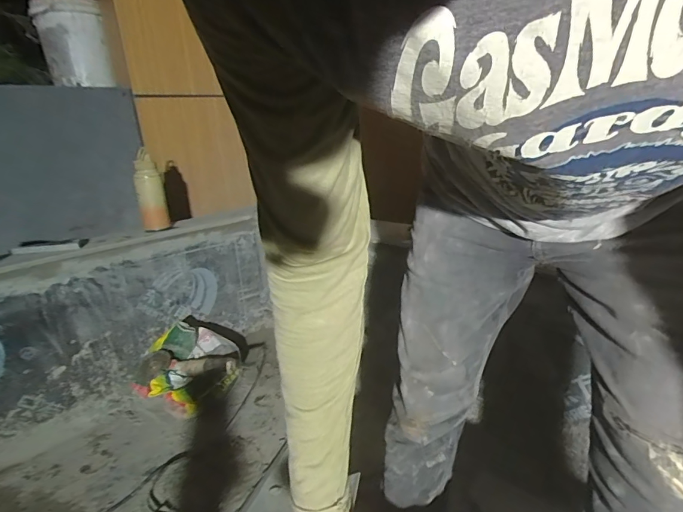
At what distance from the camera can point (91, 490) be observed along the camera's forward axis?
1099 mm

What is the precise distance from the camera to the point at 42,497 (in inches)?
42.60

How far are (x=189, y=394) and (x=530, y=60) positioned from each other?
135.4 cm

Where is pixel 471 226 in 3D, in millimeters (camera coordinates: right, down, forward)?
(167, -38, 511)

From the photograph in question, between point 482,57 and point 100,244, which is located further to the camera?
point 100,244

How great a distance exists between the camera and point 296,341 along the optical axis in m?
0.371

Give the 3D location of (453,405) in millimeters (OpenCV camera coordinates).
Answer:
(159, 214, 567)

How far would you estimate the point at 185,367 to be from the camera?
1.311 metres

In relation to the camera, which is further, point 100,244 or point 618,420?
point 100,244

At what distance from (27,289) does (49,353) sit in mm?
226

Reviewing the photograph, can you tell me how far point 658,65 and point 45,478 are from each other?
1.568 m

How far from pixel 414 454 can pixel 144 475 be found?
901 millimetres

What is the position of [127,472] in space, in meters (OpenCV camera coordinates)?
(-0.616, 0.622, 1.145)

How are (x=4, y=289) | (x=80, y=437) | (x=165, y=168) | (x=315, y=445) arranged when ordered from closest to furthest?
(x=315, y=445), (x=4, y=289), (x=80, y=437), (x=165, y=168)

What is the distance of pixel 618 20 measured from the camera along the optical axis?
0.442 ft

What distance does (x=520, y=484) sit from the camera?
95.4 centimetres

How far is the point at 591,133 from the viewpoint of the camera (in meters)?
0.172

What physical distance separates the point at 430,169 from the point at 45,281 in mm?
1256

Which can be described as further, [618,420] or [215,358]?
[215,358]

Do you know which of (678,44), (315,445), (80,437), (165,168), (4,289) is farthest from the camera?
(165,168)

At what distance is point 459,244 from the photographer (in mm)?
515

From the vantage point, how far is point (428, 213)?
549 mm

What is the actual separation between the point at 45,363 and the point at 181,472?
58.4 centimetres
